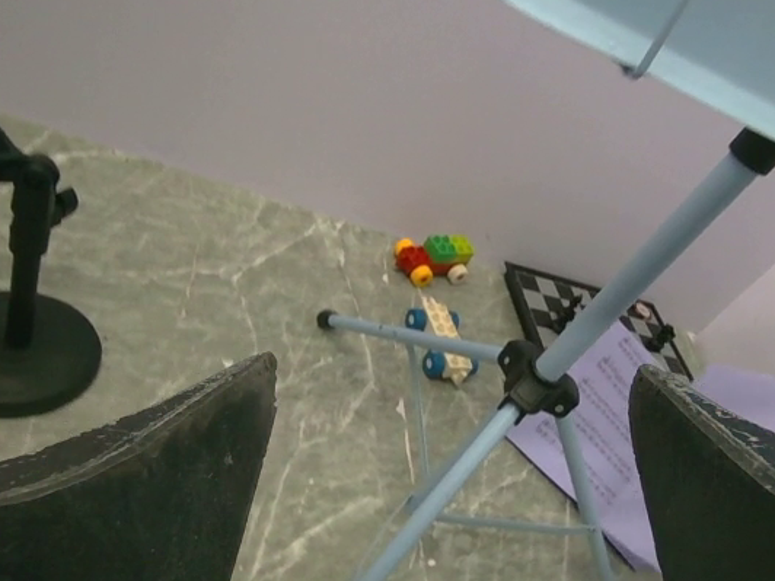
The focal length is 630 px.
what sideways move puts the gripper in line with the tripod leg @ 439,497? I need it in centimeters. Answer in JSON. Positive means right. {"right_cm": -1.8}
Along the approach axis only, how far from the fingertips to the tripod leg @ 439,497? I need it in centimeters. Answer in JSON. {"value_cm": 6.9}
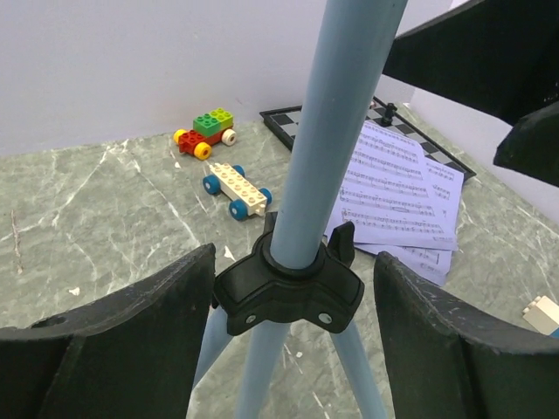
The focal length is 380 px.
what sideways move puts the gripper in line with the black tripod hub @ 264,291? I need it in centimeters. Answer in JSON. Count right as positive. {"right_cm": -1.2}
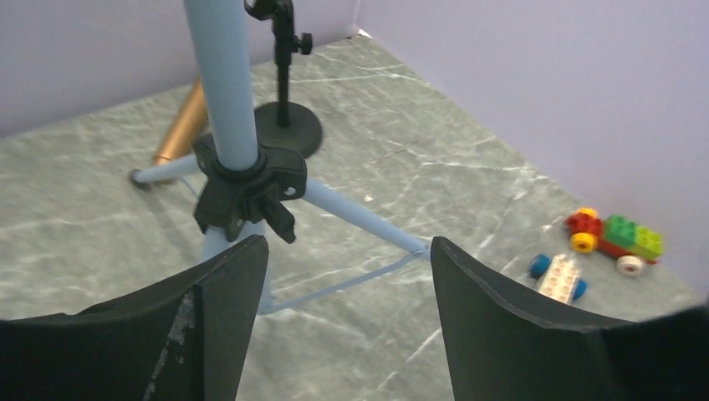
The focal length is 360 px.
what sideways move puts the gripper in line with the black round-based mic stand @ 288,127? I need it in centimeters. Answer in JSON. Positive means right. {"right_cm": -9.8}
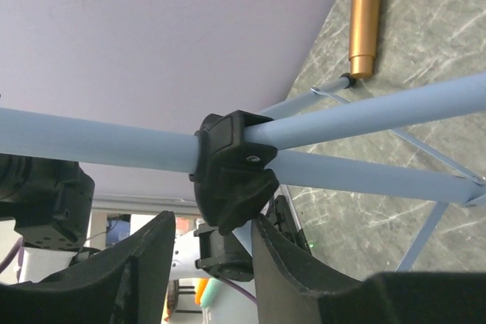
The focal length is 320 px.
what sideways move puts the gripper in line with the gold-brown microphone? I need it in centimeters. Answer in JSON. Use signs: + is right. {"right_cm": 17.0}
